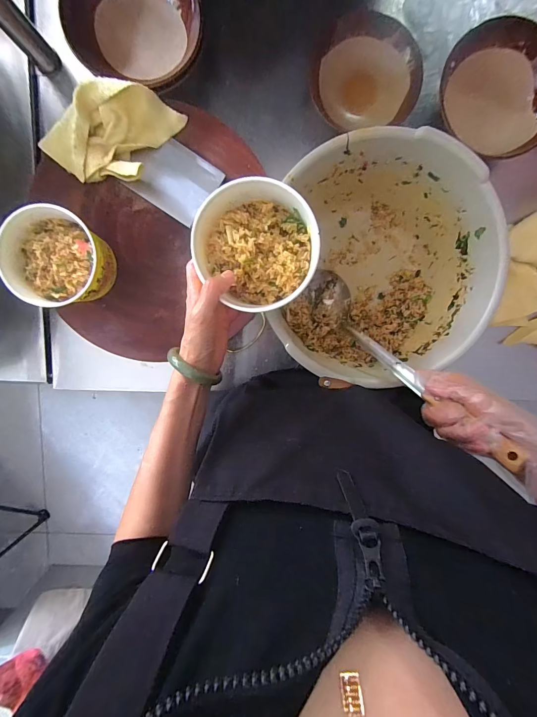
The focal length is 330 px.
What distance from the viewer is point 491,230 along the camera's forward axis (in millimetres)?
433

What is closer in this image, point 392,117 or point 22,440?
point 392,117

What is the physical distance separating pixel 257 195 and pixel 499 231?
12.41 inches

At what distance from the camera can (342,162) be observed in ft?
1.464

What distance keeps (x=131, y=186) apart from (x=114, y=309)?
19.3 cm

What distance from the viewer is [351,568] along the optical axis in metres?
0.169

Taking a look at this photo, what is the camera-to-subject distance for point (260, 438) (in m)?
0.266

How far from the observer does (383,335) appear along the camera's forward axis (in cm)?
52.8

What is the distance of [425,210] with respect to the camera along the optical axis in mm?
508

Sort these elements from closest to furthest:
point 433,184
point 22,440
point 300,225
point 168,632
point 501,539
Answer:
point 168,632 < point 501,539 < point 300,225 < point 433,184 < point 22,440

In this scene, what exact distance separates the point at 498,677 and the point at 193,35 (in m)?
0.695

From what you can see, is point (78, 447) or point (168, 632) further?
point (78, 447)

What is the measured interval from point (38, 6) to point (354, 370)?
2.528 ft

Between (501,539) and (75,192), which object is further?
(75,192)

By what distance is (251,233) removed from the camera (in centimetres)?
34.7

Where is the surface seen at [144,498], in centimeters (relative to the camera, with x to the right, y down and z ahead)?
(-13.5, 15.3, 36.3)

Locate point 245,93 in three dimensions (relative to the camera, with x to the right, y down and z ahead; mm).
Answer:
(-37, -426, 535)

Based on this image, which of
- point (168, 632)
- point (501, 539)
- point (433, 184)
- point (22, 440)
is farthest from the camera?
point (22, 440)

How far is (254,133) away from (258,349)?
0.354 meters

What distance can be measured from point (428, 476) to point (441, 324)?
1.134ft

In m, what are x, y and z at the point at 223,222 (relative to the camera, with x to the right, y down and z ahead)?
(-0.048, -0.145, 0.354)

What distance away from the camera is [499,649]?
0.464 feet

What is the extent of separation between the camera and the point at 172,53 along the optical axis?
0.506 meters
